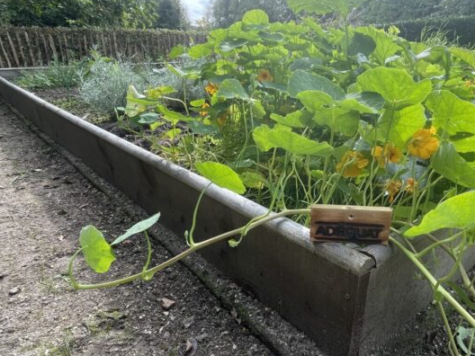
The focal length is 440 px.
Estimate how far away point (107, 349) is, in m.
0.741
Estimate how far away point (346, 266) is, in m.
0.591
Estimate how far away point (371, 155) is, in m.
0.661
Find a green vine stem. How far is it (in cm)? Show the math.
Location: (182, 253)
Opposite edges: (72, 286), (309, 210)
Apparent size = sqrt((309 - 72)^2 + (286 - 210)^2) = 249 px
Real size ≈ 33.3 cm
Depth = focal length * real size / apparent size = 440 * 33.3 / 249 = 58.8 cm
